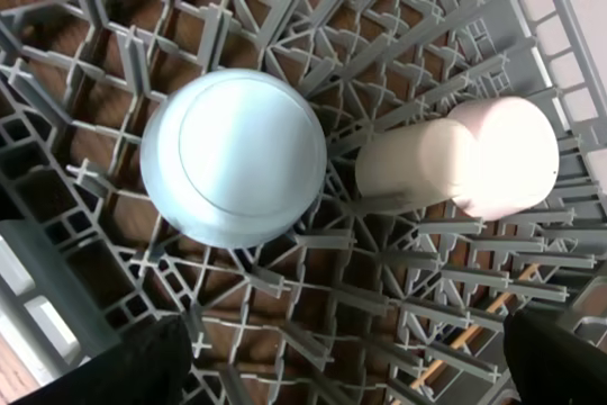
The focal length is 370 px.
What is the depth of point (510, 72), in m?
0.420
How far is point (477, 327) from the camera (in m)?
0.396
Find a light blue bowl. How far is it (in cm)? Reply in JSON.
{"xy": [233, 158], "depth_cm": 20.4}
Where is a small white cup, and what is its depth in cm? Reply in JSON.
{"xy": [413, 167], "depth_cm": 26.6}
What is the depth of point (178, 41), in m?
0.287
